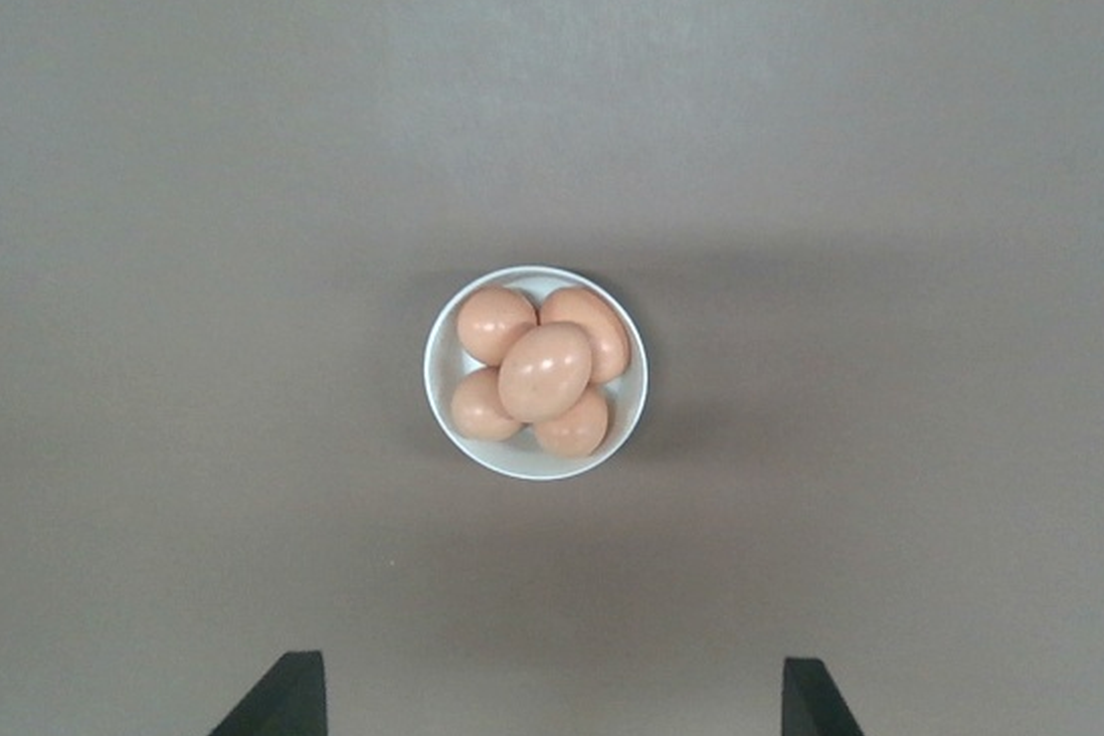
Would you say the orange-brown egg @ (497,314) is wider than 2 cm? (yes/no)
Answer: yes
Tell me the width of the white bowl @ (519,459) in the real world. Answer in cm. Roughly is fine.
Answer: around 12 cm
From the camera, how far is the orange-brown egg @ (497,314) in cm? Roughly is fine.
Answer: around 40 cm
